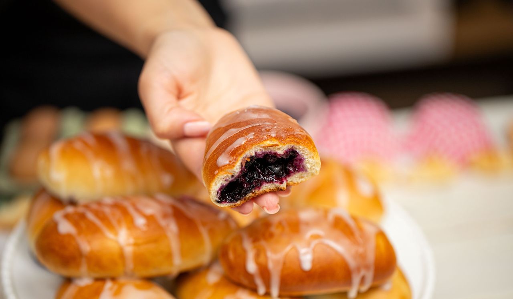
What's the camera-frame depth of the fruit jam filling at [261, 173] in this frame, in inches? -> 14.5 in
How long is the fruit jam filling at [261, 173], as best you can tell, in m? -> 0.048 m
